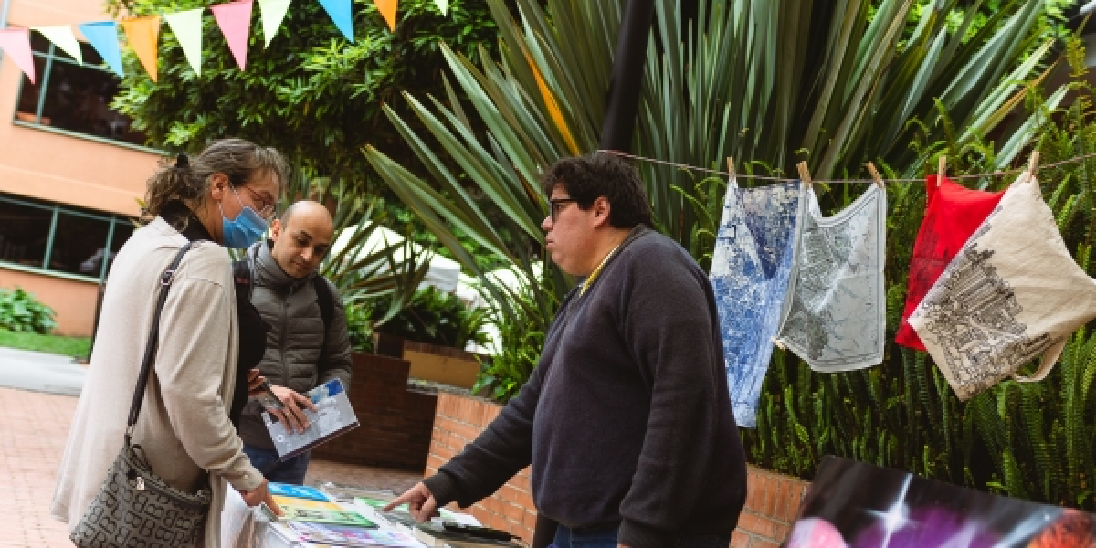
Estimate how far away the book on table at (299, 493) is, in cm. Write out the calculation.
Opposite edges: (267, 487), (326, 495)
Real size ≈ 19.2 cm
Size in the image = √((326 − 267)² + (495 − 487)²) = 60 px
Focal length ≈ 1290 px
Distance from the camera = focal length × real size / size in the image = 1290 × 19.2 / 60 = 412.8 cm
